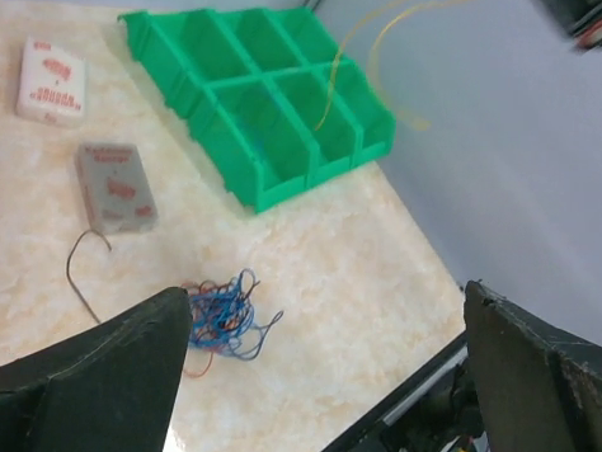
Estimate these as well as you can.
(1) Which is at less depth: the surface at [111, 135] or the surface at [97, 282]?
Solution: The surface at [97, 282].
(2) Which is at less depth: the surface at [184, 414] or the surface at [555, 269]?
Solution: The surface at [184, 414].
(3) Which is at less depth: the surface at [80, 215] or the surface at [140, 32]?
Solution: The surface at [80, 215].
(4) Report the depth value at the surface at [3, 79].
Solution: 0.602m.
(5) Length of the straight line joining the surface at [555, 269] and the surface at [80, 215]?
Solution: 0.735m.
